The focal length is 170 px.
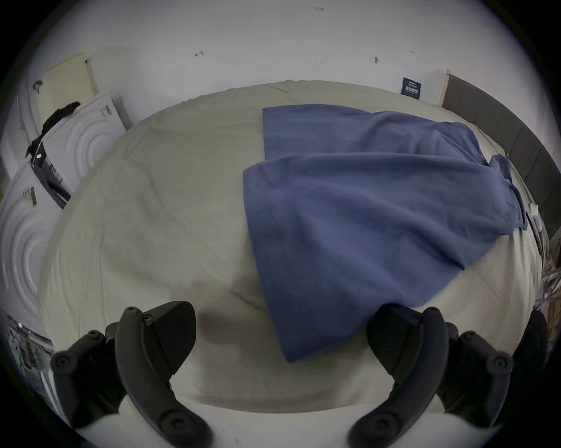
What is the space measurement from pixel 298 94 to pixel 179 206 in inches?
17.95

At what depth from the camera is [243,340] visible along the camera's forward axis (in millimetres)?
88

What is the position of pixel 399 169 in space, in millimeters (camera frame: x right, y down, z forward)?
(137, -63, 153)

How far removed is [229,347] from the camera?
8.5 cm

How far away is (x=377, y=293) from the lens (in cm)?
8.3

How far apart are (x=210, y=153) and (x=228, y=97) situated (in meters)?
0.421

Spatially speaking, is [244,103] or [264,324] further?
[244,103]

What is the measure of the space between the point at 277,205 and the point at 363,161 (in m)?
0.112

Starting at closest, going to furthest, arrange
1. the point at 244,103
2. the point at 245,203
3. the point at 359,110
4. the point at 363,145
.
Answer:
the point at 245,203
the point at 363,145
the point at 359,110
the point at 244,103

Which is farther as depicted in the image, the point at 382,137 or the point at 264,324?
the point at 382,137

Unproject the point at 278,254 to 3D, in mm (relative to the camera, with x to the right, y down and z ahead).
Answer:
(-1, 22, 118)

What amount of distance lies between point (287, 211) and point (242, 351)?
0.112m

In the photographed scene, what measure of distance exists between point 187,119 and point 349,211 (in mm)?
468

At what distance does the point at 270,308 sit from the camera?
0.319 ft

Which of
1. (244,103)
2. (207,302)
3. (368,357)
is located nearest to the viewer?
(368,357)

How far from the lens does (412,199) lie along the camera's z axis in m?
0.133

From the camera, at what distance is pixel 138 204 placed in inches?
6.65

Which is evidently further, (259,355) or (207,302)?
(207,302)

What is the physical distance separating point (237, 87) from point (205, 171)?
2.836 ft

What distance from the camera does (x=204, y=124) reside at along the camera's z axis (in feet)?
0.951

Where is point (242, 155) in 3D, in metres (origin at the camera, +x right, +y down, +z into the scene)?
(-0.048, -0.088, 0.195)

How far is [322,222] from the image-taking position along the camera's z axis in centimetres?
12.8

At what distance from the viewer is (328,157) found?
0.171m
